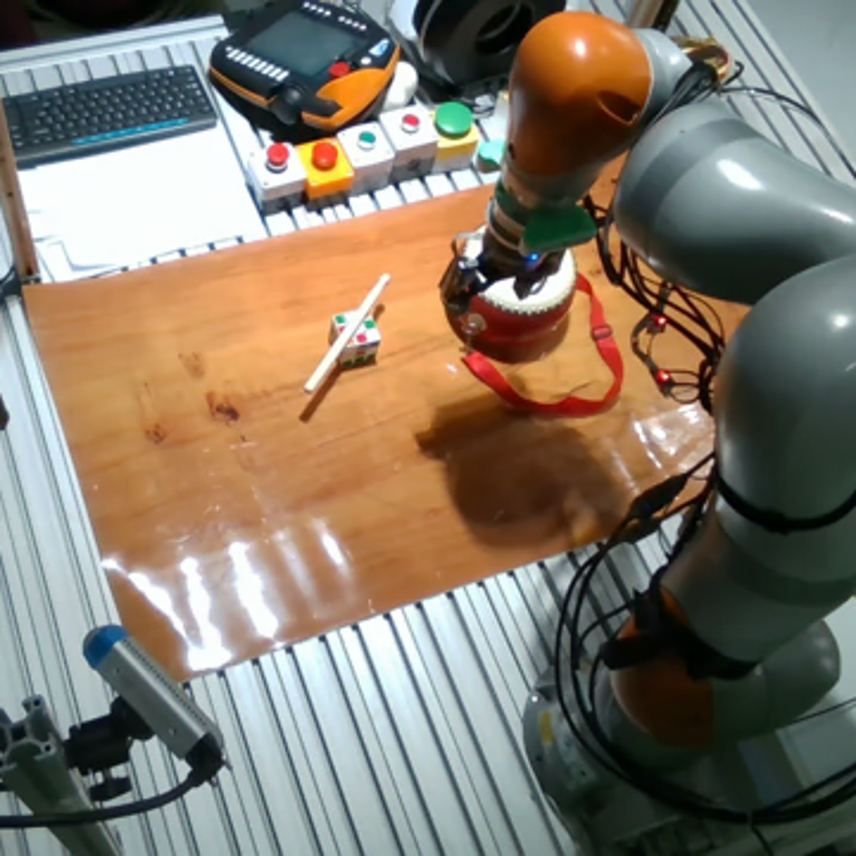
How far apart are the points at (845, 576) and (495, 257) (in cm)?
53.3
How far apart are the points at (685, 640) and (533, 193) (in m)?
0.46
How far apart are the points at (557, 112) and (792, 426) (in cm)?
39.2
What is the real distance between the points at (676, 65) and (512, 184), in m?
0.19
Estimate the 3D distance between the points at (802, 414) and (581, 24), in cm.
43.4
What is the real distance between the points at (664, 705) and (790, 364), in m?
0.37
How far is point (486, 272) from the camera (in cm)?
124.9
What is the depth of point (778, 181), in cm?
81.6
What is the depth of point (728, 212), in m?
0.82
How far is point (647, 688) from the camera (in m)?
0.95
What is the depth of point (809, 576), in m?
0.84
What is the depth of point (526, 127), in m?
1.02
